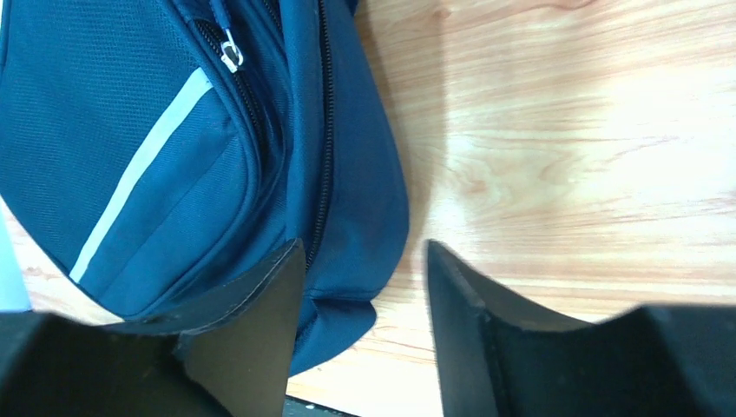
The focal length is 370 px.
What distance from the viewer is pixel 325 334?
0.645ft

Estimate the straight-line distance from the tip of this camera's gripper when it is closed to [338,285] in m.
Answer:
0.049

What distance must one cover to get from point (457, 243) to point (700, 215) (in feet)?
0.347

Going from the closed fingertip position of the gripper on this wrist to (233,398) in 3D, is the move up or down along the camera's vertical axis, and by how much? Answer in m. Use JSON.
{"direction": "down", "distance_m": 0.021}

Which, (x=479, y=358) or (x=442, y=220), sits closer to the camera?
(x=479, y=358)

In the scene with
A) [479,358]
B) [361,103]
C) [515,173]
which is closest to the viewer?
[479,358]

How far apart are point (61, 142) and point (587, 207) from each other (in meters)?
0.284

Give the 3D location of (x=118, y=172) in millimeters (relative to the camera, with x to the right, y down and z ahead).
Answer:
(-129, -18, 194)

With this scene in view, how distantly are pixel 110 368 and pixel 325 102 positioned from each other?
121 mm

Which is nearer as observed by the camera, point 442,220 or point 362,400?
point 442,220

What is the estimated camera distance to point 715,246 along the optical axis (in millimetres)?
154

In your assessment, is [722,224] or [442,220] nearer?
[722,224]

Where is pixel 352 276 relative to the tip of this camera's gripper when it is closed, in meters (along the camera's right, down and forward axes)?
(0.000, 0.018, 0.044)

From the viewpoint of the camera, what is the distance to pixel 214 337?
0.065 meters

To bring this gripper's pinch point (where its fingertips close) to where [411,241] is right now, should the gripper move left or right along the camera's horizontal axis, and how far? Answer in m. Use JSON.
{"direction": "right", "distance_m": 0.035}

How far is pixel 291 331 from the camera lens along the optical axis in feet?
0.417

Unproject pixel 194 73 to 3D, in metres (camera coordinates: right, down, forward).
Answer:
(-0.066, -0.052, 0.144)

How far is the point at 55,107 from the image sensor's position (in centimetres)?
20.1

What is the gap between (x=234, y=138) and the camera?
155mm

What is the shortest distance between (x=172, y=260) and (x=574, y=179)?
21.3 centimetres

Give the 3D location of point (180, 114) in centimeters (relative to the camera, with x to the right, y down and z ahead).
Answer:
(-7.7, -3.9, 15.6)

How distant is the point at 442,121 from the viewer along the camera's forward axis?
0.199m

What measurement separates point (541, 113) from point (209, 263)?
0.181 m

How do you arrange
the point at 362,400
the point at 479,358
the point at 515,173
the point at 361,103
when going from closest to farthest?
1. the point at 479,358
2. the point at 361,103
3. the point at 515,173
4. the point at 362,400

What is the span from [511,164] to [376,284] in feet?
0.314

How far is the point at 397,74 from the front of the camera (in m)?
0.206

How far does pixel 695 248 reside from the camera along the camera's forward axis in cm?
15.7
